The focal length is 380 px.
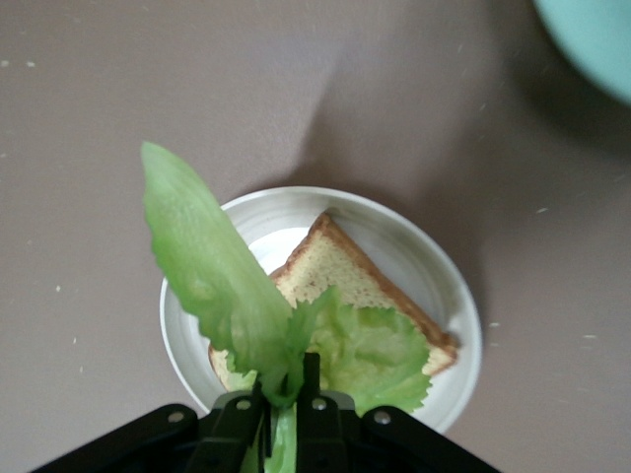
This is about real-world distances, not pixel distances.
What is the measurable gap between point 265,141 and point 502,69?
13.0 cm

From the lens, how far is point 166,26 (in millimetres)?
215

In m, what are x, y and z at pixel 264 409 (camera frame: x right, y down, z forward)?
(-0.017, 0.056, 0.124)

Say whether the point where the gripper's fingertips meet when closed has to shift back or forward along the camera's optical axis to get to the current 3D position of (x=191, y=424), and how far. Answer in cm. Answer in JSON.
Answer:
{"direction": "back", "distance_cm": 5.5}

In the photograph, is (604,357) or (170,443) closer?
(170,443)

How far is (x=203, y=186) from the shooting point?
0.135 metres

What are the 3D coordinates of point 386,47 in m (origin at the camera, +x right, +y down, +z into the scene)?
(0.036, -0.098, 0.195)

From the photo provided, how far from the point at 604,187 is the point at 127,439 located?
234 millimetres

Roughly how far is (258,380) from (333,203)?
10.5 centimetres

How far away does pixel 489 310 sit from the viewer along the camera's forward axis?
23.1 centimetres

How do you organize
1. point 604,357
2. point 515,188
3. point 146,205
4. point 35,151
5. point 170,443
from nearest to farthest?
point 170,443, point 146,205, point 515,188, point 604,357, point 35,151

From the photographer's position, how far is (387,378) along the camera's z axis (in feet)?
0.525

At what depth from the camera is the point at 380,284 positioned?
0.716 feet

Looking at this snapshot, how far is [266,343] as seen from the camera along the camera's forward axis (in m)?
0.142

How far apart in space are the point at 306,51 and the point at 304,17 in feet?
0.055

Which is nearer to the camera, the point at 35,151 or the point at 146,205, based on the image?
the point at 146,205

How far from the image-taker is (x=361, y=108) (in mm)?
208

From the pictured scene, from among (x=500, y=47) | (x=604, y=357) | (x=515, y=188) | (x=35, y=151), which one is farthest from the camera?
(x=35, y=151)

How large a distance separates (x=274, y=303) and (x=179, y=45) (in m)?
0.166

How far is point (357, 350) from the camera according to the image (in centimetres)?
15.6

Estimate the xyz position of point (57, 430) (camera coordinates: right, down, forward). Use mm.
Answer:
(-246, 182, 358)

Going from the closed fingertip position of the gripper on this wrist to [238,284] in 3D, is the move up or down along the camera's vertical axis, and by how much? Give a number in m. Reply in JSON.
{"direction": "up", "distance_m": 0.043}

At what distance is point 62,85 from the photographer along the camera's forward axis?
9.45 inches

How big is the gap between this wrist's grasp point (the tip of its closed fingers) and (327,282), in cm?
7.0

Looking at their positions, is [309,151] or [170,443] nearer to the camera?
[170,443]

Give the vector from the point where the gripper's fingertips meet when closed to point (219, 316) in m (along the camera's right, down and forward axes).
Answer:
(-0.026, -0.031, -0.023)

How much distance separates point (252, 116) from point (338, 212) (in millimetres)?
75
